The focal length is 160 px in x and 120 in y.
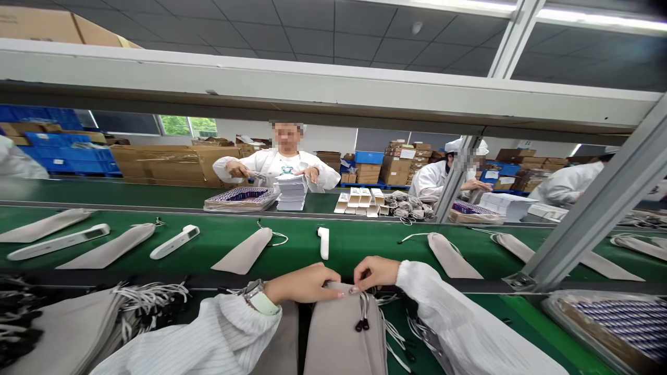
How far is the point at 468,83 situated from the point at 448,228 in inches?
27.15

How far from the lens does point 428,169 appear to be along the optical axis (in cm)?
106.5

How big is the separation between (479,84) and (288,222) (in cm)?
66.4

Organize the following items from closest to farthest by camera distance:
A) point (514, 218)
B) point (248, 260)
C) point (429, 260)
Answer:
point (248, 260), point (429, 260), point (514, 218)

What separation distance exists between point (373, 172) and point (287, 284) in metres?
3.365

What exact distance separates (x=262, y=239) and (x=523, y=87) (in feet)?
2.147

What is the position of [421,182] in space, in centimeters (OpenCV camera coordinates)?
(54.3, -5.5, 104.9)

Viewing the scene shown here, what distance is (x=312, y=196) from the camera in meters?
1.097

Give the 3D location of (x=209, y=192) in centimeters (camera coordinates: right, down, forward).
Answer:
(-89.3, 2.9, 112.8)

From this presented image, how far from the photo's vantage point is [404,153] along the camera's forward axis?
3.257 meters

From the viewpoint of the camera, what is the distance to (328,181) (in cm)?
89.1

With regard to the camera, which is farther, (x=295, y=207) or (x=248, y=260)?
(x=295, y=207)

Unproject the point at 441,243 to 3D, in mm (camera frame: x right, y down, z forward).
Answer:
(318, 223, 496)

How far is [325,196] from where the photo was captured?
1.074m

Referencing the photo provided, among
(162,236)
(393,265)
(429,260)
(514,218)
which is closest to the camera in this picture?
(393,265)

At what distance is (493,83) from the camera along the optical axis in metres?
0.223

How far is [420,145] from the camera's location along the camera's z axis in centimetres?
324.2

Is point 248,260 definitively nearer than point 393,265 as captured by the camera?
No

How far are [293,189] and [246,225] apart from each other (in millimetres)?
249

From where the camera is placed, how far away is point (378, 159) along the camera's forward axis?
3.372m

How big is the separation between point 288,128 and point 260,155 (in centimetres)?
27.5

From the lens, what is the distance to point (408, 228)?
647 mm
